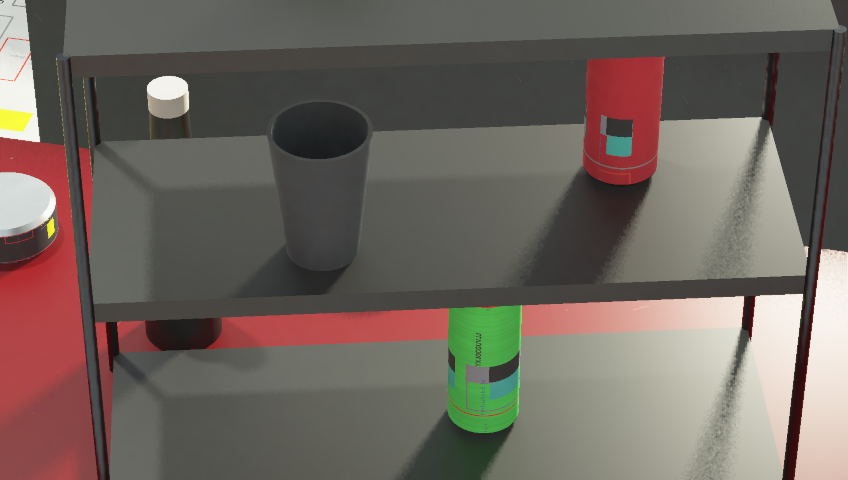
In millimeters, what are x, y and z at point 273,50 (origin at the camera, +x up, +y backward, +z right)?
(119, -1724, -95)

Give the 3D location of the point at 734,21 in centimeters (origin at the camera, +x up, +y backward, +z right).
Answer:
(13.9, -174.8, 19.8)

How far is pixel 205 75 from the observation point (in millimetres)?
2522

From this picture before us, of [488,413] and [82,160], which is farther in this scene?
[82,160]

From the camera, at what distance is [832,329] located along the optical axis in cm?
215.9

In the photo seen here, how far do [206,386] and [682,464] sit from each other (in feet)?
1.196

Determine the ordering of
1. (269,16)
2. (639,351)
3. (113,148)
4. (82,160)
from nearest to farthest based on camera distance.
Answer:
(269,16) → (113,148) → (639,351) → (82,160)

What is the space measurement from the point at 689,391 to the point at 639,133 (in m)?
0.255

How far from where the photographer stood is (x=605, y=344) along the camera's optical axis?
2.119 m

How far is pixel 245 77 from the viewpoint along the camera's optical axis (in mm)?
2514

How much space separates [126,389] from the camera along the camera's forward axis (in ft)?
6.813

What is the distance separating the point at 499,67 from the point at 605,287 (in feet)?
2.017

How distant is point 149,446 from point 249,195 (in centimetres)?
22.0

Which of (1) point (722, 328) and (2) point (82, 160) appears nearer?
(1) point (722, 328)

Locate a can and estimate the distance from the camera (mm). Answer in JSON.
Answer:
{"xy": [484, 367], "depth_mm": 1992}

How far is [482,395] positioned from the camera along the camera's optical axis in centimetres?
200.8

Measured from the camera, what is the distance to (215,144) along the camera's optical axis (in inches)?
78.06

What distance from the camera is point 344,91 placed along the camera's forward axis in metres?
2.499
